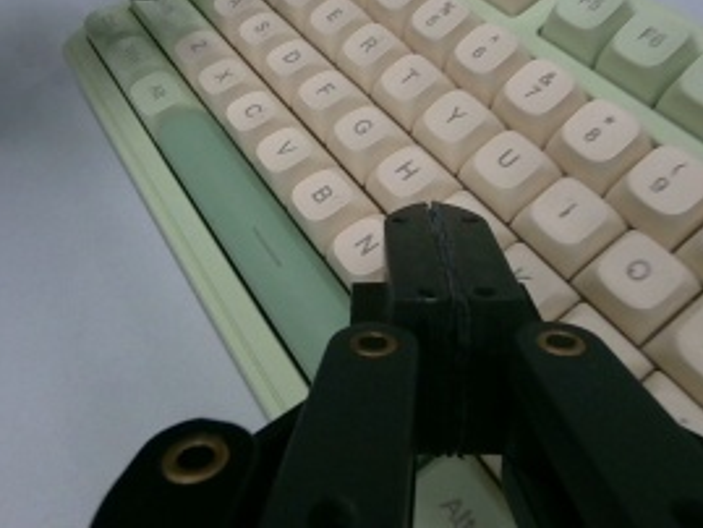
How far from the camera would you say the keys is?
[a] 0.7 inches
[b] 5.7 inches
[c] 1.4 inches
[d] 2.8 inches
b

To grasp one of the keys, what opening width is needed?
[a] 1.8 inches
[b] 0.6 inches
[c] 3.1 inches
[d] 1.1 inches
b

